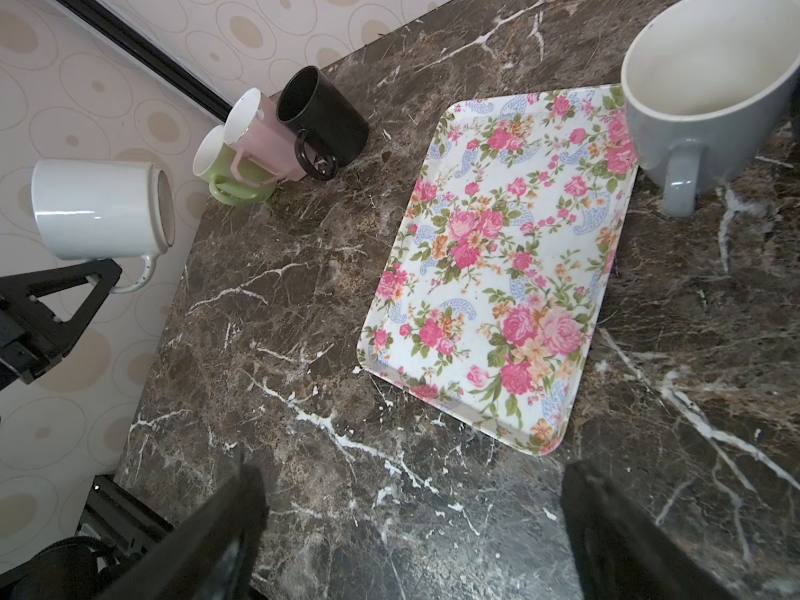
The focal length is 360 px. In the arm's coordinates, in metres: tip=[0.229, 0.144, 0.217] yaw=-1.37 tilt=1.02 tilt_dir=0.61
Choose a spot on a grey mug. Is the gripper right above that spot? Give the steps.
Grey mug: pixel (711, 64)
Going straight down, the gripper lands at: (573, 464)
Error right in the image ≈ 0.134 m
Error up in the image ≈ 0.213 m
Image right, in the arm's axes = (cos(yaw), sin(yaw)) = (cos(-1.37), sin(-1.37)) = (0.199, -0.980)
Image up, in the arm's axes = (-sin(yaw), cos(yaw)) = (0.980, 0.199)
Move = error right * image right + error up * image up = 0.134 * (0.199, -0.980) + 0.213 * (0.980, 0.199) = (0.235, -0.089) m
Target = tip + move = (0.229, 0.144) + (0.235, -0.089) = (0.464, 0.055) m
Length of the move = sqrt(0.235^2 + (-0.089)^2) = 0.251 m
Lined up (within 0.02 m)? 0.251 >= 0.02, so no
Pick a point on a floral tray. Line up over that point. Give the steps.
Floral tray: pixel (485, 307)
Going straight down, the gripper lands at: (573, 464)
Error right in the image ≈ -0.052 m
Error up in the image ≈ 0.120 m
Image right, in the arm's axes = (cos(yaw), sin(yaw)) = (cos(-1.37), sin(-1.37)) = (0.199, -0.980)
Image up, in the arm's axes = (-sin(yaw), cos(yaw)) = (0.980, 0.199)
Move = error right * image right + error up * image up = -0.052 * (0.199, -0.980) + 0.120 * (0.980, 0.199) = (0.107, 0.075) m
Target = tip + move = (0.229, 0.144) + (0.107, 0.075) = (0.336, 0.219) m
Length of the move = sqrt(0.107^2 + 0.075^2) = 0.131 m
Already lined up (within 0.02 m)? 0.131 >= 0.02, so no
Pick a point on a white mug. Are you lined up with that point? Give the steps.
White mug: pixel (100, 203)
Going straight down, the gripper lands at: (573, 464)
Error right in the image ≈ -0.297 m
Error up in the image ≈ 0.187 m
Image right, in the arm's axes = (cos(yaw), sin(yaw)) = (cos(-1.37), sin(-1.37)) = (0.199, -0.980)
Image up, in the arm's axes = (-sin(yaw), cos(yaw)) = (0.980, 0.199)
Move = error right * image right + error up * image up = -0.297 * (0.199, -0.980) + 0.187 * (0.980, 0.199) = (0.124, 0.328) m
Target = tip + move = (0.229, 0.144) + (0.124, 0.328) = (0.353, 0.472) m
Length of the move = sqrt(0.124^2 + 0.328^2) = 0.351 m
Lined up (within 0.02 m)? 0.351 >= 0.02, so no
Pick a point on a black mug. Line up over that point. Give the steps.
Black mug: pixel (316, 111)
Going straight down, the gripper lands at: (573, 464)
Error right in the image ≈ -0.215 m
Error up in the image ≈ 0.367 m
Image right, in the arm's axes = (cos(yaw), sin(yaw)) = (cos(-1.37), sin(-1.37)) = (0.199, -0.980)
Image up, in the arm's axes = (-sin(yaw), cos(yaw)) = (0.980, 0.199)
Move = error right * image right + error up * image up = -0.215 * (0.199, -0.980) + 0.367 * (0.980, 0.199) = (0.317, 0.284) m
Target = tip + move = (0.229, 0.144) + (0.317, 0.284) = (0.546, 0.428) m
Length of the move = sqrt(0.317^2 + 0.284^2) = 0.426 m
Already lined up (within 0.02 m)? 0.426 >= 0.02, so no
